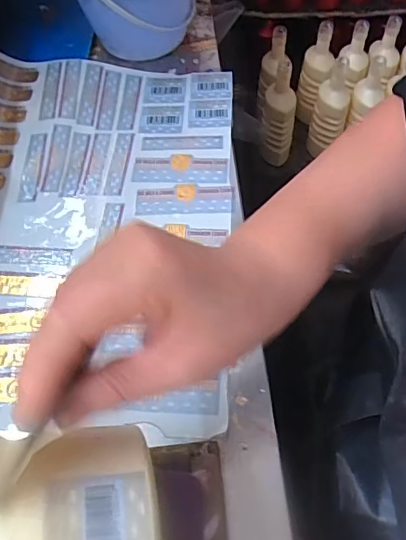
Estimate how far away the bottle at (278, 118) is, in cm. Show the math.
Edges: (284, 56), (274, 166)
Actual size ≈ 27.0 cm
Size in the image = √((284 - 274)² + (166 - 56)²) = 110 px
Focal length ≈ 470 px
Distance = focal length · actual size / size in the image = 470 · 27.0 / 110 = 115.4 cm
